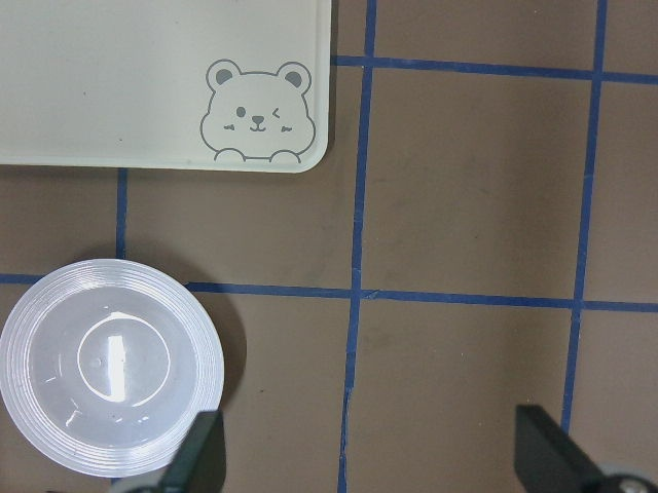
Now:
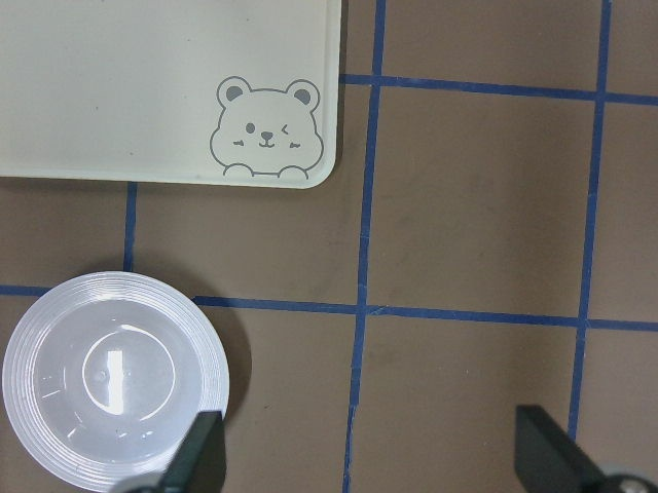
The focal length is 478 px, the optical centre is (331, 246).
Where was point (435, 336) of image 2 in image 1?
[429, 320]
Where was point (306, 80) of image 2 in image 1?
[298, 62]
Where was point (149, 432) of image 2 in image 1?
[145, 418]
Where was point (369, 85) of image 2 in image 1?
[361, 67]
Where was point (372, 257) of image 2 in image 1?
[366, 241]
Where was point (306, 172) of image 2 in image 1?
[298, 156]
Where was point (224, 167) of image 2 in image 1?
[215, 152]
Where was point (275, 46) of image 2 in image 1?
[264, 27]
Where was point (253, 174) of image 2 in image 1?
[244, 158]
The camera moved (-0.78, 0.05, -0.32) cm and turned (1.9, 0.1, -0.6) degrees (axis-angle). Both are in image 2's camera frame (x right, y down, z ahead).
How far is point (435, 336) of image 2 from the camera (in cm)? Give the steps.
Match in image 1: (429, 320)
Lens distortion: small
With the camera's turn undone = (429, 320) rotated by (-1.9, -0.1, 0.6) degrees = (428, 337)
Disparity in x = 428 - 435 = -7 px, too small to triangulate
Depth ≈ 51.2 cm
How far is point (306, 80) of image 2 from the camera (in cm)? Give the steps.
Match in image 1: (298, 62)
Lens distortion: small
With the camera's turn undone = (298, 62) rotated by (-1.9, -0.1, 0.6) degrees = (299, 80)
Disparity in x = 299 - 306 = -7 px, too small to triangulate
Depth ≈ 49.3 cm
